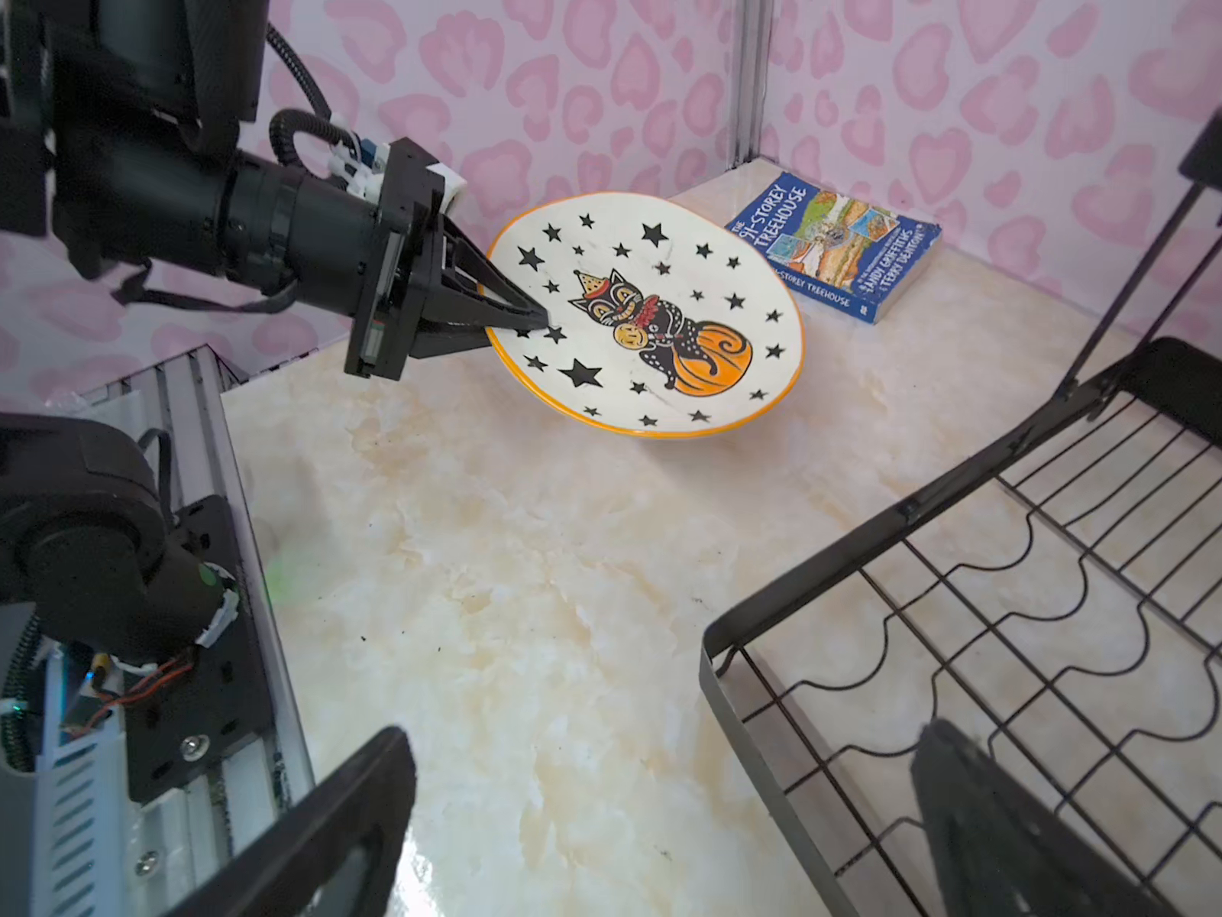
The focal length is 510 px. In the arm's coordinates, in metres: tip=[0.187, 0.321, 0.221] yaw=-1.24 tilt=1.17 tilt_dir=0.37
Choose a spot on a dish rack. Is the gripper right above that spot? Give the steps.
Dish rack: at (906, 514)
Where the gripper would land: (688, 859)
Gap right in the image ≈ 0.141 m
Gap up in the image ≈ 0.156 m
Image right, in the arm's axes = (cos(yaw), sin(yaw)) = (cos(-1.24), sin(-1.24)) = (0.325, -0.946)
Image up, in the arm's axes = (-sin(yaw), cos(yaw)) = (0.946, 0.325)
Move = gap right * image right + gap up * image up = 0.141 * (0.325, -0.946) + 0.156 * (0.946, 0.325) = (0.193, -0.083) m
Goal = tip + move = (0.187, 0.321) + (0.193, -0.083) = (0.380, 0.238) m
Length of the move = sqrt(0.193^2 + (-0.083)^2) = 0.210 m
Lined up (within 0.02 m)? 0.210 >= 0.02, so no
